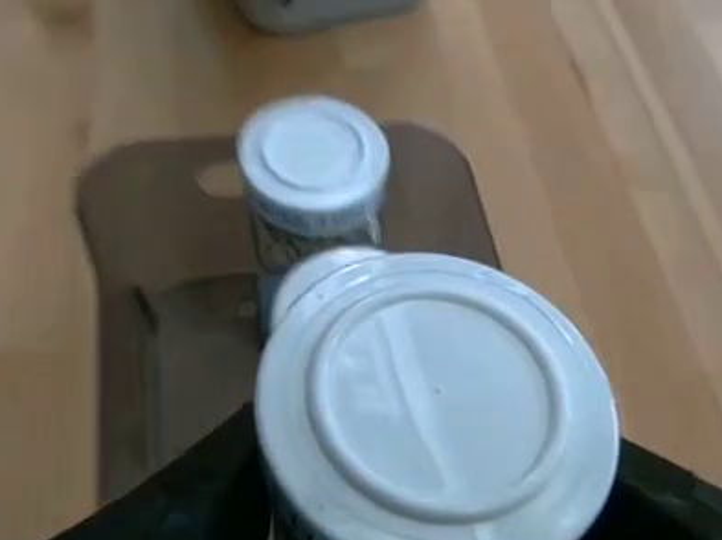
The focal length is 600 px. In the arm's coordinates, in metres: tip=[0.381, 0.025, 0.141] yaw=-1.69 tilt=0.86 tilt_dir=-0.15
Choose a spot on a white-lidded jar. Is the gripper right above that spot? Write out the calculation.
White-lidded jar: at (438, 423)
Where the gripper would land: (399, 430)
Offset right in the picture ≈ -0.002 m
Offset up in the picture ≈ -0.012 m
Picture right, in the arm's axes = (cos(yaw), sin(yaw)) = (cos(-1.69), sin(-1.69)) = (-0.119, -0.993)
Picture up, in the arm's axes = (-sin(yaw), cos(yaw)) = (0.993, -0.119)
Move = offset right × picture right + offset up × picture up = -0.002 × (-0.119, -0.993) + (-0.012) × (0.993, -0.119) = (-0.012, 0.003) m
Target = tip + move = (0.381, 0.025) + (-0.012, 0.003) = (0.369, 0.028) m
Distance to move = √((-0.012)² + 0.003²) = 0.012 m
Lined up (within 0.02 m)? 0.012 < 0.02, so yes
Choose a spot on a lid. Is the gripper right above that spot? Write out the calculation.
Lid: at (315, 149)
Where the gripper would land: (399, 430)
Offset right in the picture ≈ -0.018 m
Offset up in the picture ≈ 0.093 m
Picture right, in the arm's axes = (cos(yaw), sin(yaw)) = (cos(-1.69), sin(-1.69)) = (-0.119, -0.993)
Picture up, in the arm's axes = (-sin(yaw), cos(yaw)) = (0.993, -0.119)
Move = offset right × picture right + offset up × picture up = -0.018 × (-0.119, -0.993) + 0.093 × (0.993, -0.119) = (0.094, 0.007) m
Target = tip + move = (0.381, 0.025) + (0.094, 0.007) = (0.475, 0.032) m
Distance to move = √(0.094² + 0.007²) = 0.094 m
Lined up (within 0.02 m)? 0.094 ≥ 0.02, so no
